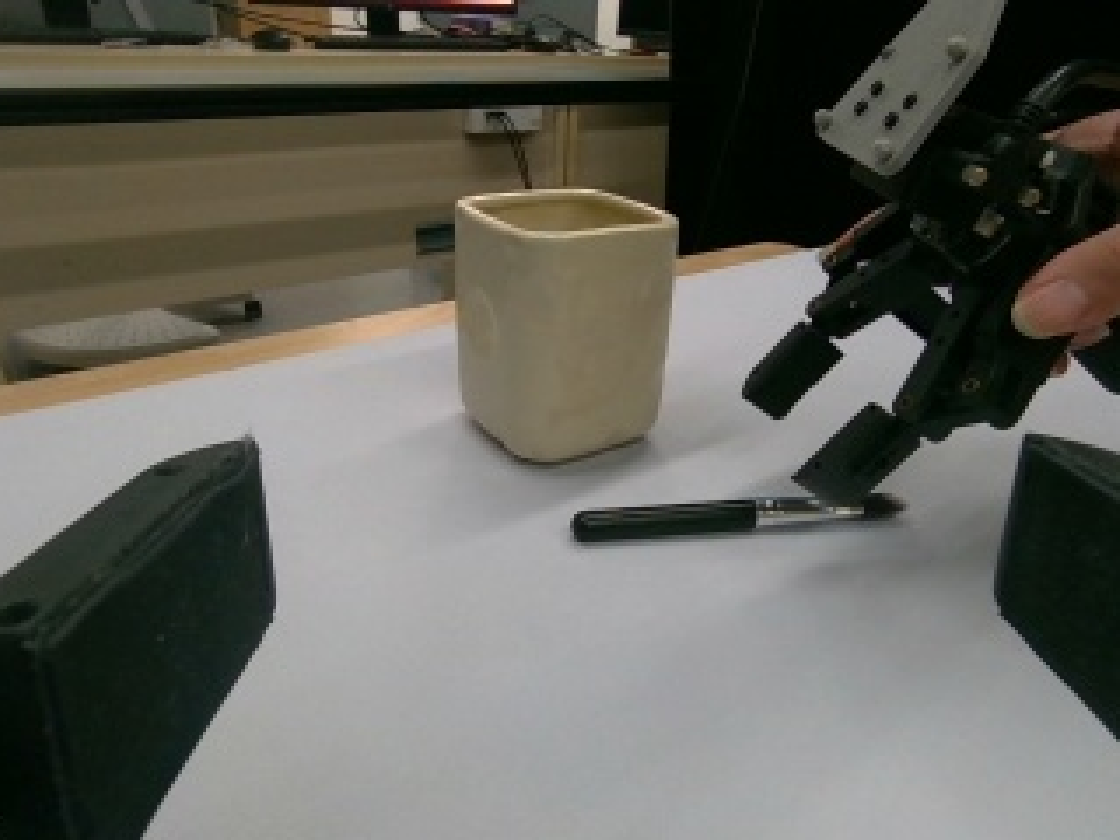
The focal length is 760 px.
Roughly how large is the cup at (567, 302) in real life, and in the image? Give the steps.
Real span ≈ 13.1 cm
Opposite edges: (567, 190), (567, 456)
Span in the image = 456 − 190 = 266 px
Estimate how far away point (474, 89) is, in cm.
123.4
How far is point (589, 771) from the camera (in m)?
0.208
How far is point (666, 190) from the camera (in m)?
1.653
